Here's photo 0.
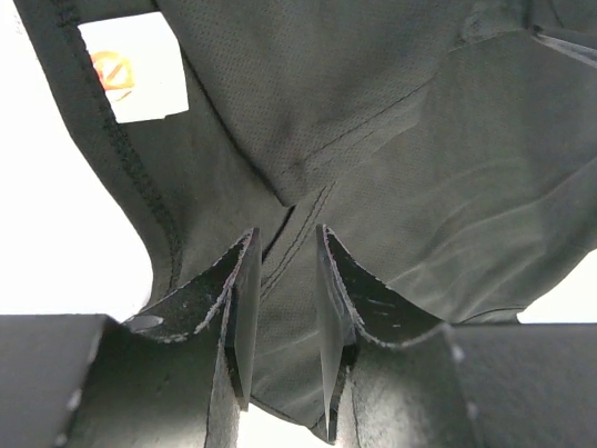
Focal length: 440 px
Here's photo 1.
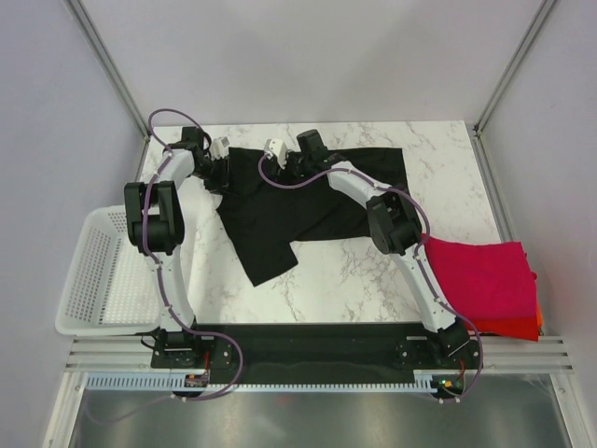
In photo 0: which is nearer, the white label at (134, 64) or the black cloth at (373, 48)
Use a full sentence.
Between the black cloth at (373, 48) and the white label at (134, 64), the nearer to the camera turns out to be the white label.

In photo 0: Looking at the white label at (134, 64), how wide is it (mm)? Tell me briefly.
The white label at (134, 64) is approximately 25 mm in width.

